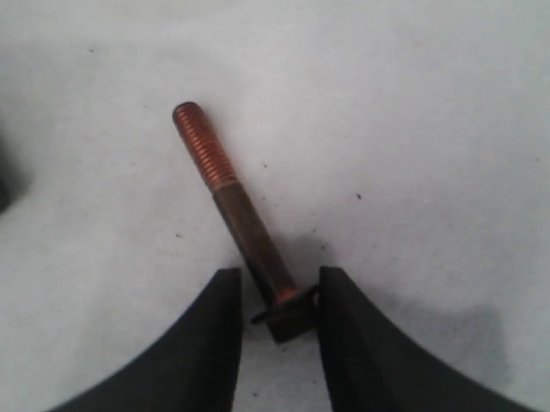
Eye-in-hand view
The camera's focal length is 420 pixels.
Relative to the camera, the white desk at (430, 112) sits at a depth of thirteen centimetres.
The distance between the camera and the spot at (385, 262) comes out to thirteen centimetres.
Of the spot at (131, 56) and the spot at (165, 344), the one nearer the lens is the spot at (165, 344).
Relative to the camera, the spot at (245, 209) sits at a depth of twelve centimetres.
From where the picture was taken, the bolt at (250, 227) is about twelve centimetres away.
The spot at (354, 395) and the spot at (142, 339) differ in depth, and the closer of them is the spot at (354, 395).
